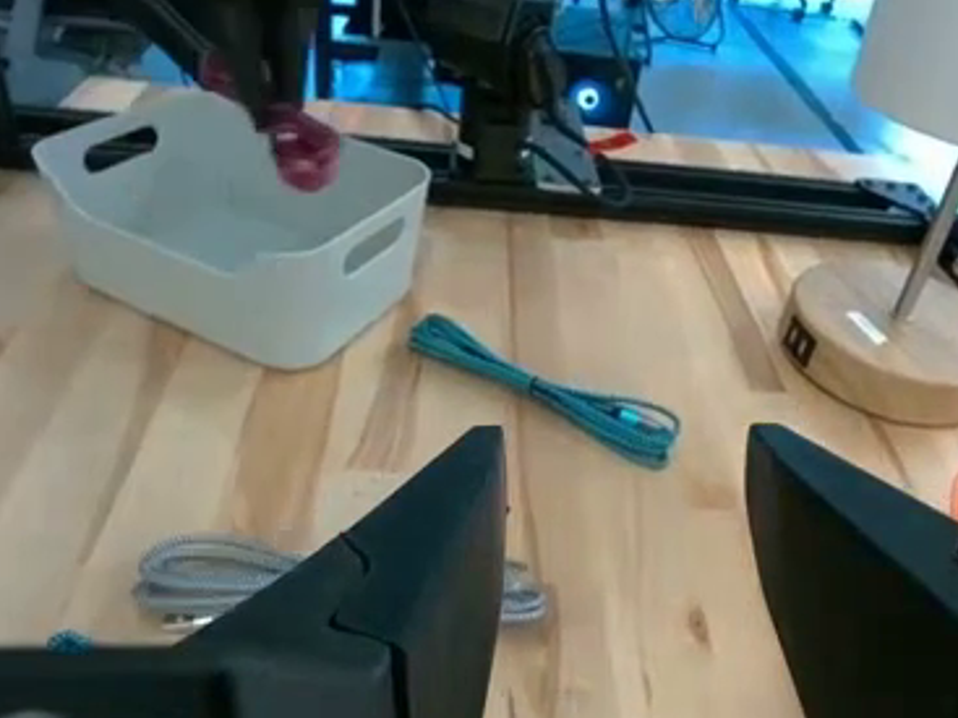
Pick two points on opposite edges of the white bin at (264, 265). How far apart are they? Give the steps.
True size ~ 21.5 cm
Edges: (37, 164), (408, 283)
Size in pixels = sqrt((408 - 37)**2 + (283 - 164)**2) = 390 px
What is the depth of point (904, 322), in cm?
53.8
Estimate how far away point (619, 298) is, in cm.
57.8
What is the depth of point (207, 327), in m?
0.469
